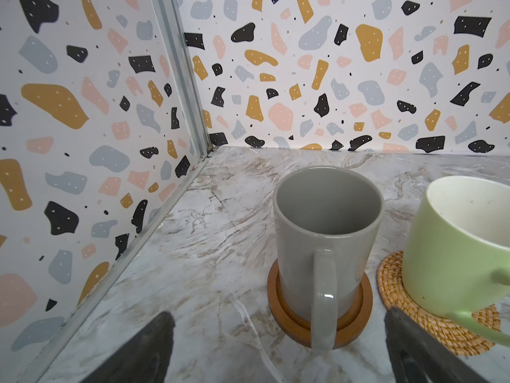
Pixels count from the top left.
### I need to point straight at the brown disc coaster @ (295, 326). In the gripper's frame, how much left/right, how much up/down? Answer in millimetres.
Move 18 millimetres right and 98 millimetres down.

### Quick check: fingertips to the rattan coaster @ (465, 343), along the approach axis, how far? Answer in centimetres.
Approximately 5.4 centimetres.

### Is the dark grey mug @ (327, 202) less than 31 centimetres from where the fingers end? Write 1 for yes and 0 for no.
1

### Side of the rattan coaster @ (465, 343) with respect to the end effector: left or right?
Should be right.

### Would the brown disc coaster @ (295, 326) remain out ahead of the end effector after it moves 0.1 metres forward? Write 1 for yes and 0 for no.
0

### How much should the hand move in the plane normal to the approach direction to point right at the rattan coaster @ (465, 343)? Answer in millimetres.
Move 168 millimetres right and 102 millimetres down.

